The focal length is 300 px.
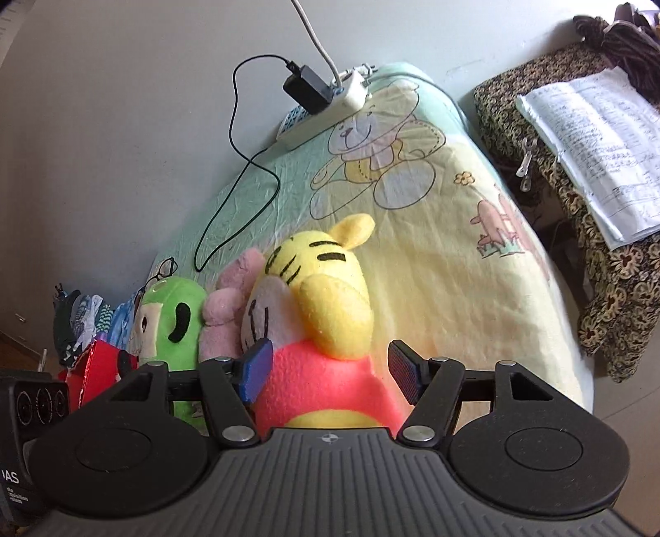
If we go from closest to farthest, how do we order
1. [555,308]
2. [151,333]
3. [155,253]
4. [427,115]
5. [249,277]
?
[555,308]
[151,333]
[249,277]
[427,115]
[155,253]

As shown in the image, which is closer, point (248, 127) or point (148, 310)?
point (148, 310)

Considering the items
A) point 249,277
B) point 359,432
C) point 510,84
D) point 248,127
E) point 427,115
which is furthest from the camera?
point 248,127

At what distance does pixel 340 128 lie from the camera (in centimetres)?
41.2

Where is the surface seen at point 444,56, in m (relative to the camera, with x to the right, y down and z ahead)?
(0.200, -0.375, 0.423)

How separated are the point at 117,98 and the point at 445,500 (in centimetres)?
70.1

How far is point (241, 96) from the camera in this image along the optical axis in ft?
1.573

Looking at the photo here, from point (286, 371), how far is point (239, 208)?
1.396ft

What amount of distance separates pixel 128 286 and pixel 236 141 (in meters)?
0.711

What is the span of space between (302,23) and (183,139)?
0.326 meters

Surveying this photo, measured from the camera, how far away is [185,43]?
0.380 metres

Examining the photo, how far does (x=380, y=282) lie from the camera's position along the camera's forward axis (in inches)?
9.32

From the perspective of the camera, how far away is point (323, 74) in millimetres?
448

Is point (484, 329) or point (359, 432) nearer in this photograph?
point (359, 432)

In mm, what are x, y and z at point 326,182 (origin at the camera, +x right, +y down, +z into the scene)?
(-7, -104, 363)

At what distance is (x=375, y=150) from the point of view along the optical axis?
0.331 m

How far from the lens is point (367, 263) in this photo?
0.838ft

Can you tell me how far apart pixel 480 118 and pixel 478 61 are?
11.2cm

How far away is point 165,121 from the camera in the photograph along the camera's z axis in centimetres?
49.6

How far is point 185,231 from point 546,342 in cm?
71.4

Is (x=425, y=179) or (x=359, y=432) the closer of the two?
(x=359, y=432)

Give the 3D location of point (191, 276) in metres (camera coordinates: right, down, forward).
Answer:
(-0.246, 0.013, 0.505)

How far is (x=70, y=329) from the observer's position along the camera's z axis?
712 mm
